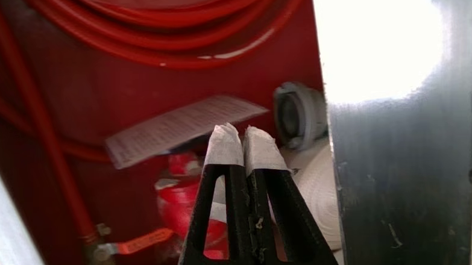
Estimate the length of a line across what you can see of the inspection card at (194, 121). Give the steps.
True size ≈ 19.8 cm
Edges: (109, 156), (246, 100)
Apparent size = √((246 − 109)² + (156 − 100)²) = 148 px
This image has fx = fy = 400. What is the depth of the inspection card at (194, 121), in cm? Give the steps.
Distance from the camera = focal length × true size ÷ apparent size = 400 × 19.8 ÷ 148 = 53.5 cm
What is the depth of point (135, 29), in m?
0.490
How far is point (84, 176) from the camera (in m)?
0.580
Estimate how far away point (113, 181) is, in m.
0.599
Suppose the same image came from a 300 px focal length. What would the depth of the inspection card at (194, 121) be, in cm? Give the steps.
Distance from the camera = focal length × true size ÷ apparent size = 300 × 19.8 ÷ 148 = 40.1 cm
